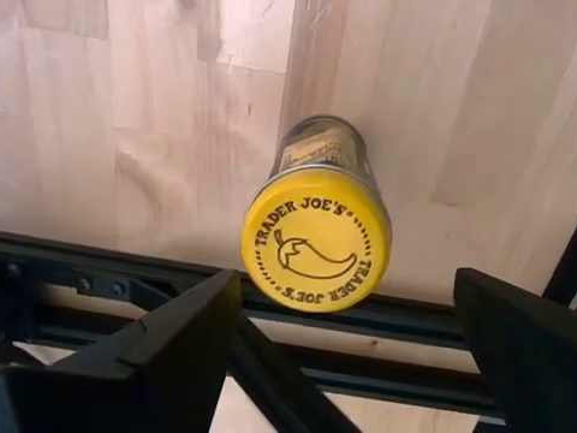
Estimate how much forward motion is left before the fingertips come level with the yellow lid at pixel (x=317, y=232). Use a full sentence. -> Only counting the approach direction, the yellow lid at pixel (x=317, y=232) is forward of the fingertip plane by 1.7 cm.
